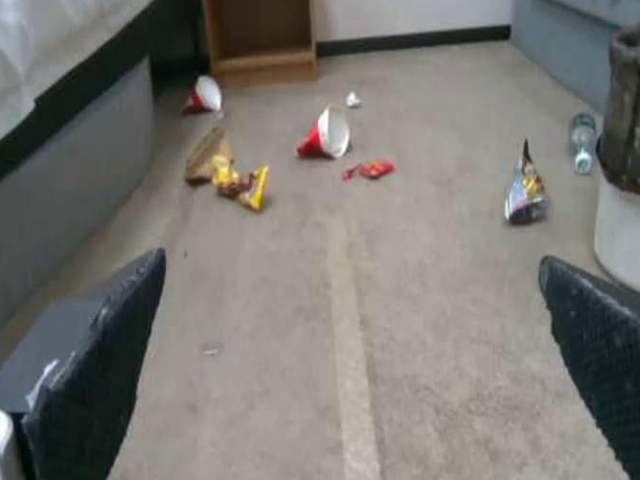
What's the camera depth reading for the point at (x=502, y=102) (inches)?
55.3 inches

What's the camera depth reading for the point at (x=409, y=421) (inches)?
21.0 inches

What's the camera depth reading for the point at (x=597, y=76) (inches)?
49.7 inches

What's the camera depth reading for the point at (x=313, y=222) (inches)?
36.0 inches

What's the camera depth reading for the point at (x=409, y=26) (inches)?
76.4 inches

What's the camera depth reading for the point at (x=214, y=445) (inches)?
20.2 inches

